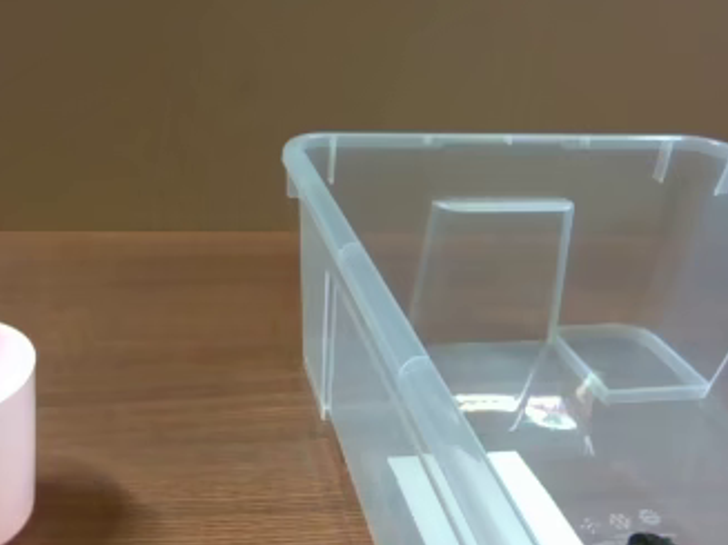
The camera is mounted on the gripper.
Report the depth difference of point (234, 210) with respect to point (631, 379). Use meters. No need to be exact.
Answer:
About 0.14 metres
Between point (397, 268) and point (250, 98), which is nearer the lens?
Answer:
Point (397, 268)
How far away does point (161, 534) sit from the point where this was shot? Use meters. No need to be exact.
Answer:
About 0.31 metres
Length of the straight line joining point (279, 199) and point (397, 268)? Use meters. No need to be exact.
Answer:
About 0.19 metres
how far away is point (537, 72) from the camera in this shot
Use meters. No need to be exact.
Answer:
About 0.61 metres
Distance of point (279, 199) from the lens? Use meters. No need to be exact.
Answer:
About 0.61 metres
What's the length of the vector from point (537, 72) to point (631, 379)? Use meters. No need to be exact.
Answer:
About 0.27 metres
